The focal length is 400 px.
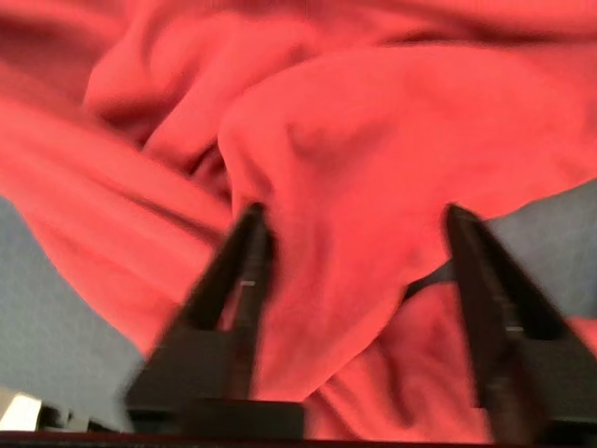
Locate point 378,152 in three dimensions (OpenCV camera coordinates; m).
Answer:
(0.029, -0.026, 0.144)

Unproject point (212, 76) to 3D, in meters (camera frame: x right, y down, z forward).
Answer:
(-0.031, -0.054, 0.149)

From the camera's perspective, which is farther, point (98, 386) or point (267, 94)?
point (98, 386)

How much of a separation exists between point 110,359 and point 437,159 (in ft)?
0.555

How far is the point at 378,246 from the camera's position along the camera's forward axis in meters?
0.150

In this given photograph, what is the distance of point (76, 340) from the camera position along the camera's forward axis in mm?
191

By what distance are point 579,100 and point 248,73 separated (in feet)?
0.389

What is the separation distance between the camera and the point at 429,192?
0.147 m

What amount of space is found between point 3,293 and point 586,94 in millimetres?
255

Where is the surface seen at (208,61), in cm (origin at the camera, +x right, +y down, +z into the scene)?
(-3.3, -6.1, 15.3)

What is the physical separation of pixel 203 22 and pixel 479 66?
99 mm

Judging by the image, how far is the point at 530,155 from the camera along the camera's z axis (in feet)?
0.459

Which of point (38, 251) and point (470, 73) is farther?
point (38, 251)

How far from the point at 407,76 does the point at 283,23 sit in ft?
0.156

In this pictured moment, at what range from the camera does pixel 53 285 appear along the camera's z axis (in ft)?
0.609

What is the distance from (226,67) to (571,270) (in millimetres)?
160

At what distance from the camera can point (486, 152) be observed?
0.467 ft

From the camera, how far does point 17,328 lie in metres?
0.193

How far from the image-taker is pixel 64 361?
0.195 metres

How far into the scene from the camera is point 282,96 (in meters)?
0.137
